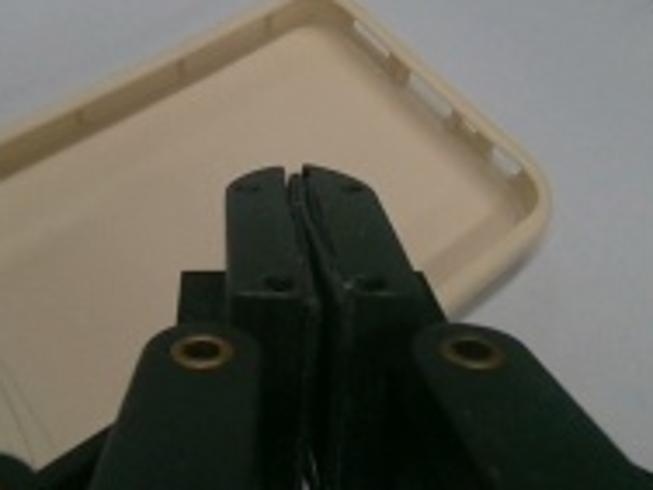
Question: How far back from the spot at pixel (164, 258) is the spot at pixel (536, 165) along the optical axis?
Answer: 0.029 m.

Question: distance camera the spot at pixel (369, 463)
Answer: 0.079 m.

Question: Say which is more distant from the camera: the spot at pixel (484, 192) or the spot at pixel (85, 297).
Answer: The spot at pixel (484, 192).

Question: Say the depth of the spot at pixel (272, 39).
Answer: 0.183 m.

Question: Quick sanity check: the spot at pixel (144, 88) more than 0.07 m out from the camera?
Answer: Yes.

